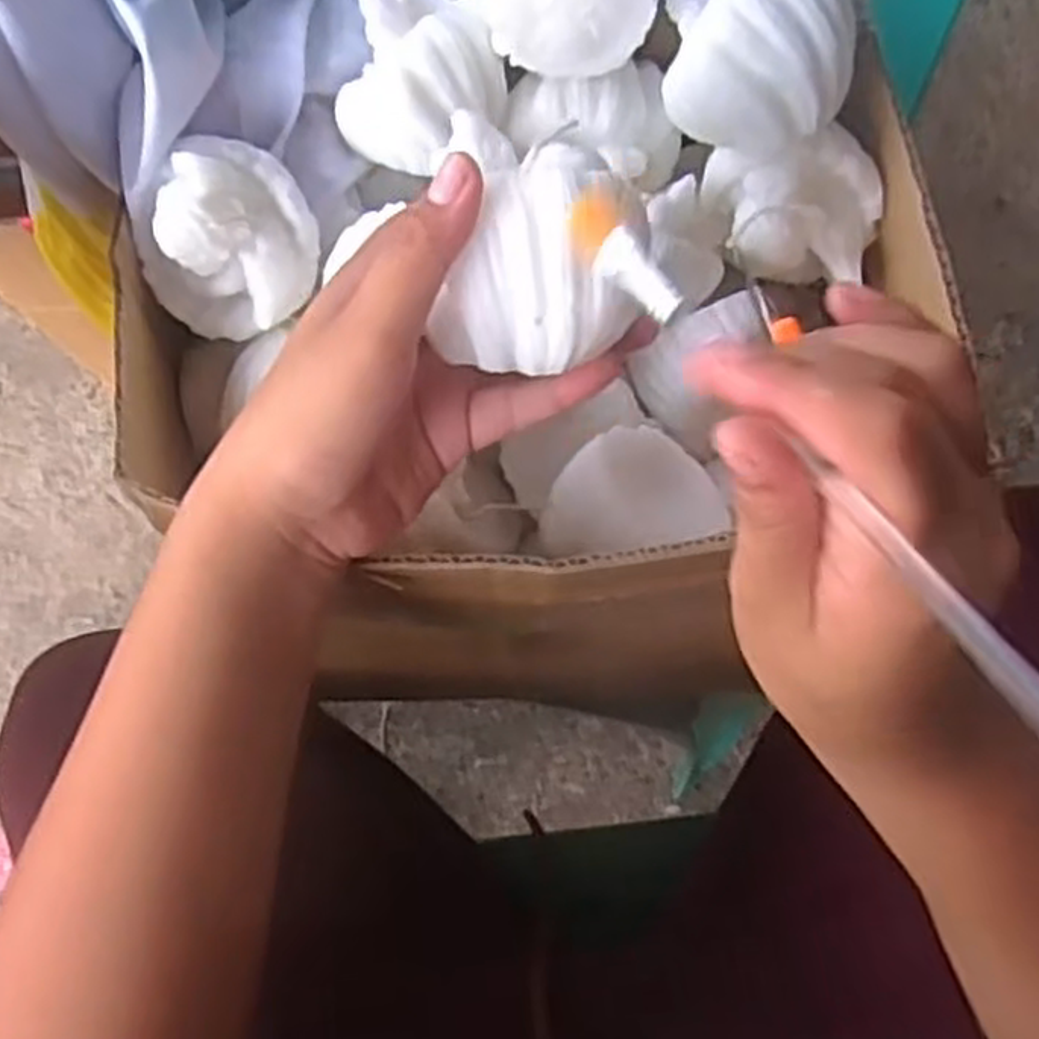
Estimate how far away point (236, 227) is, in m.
0.39
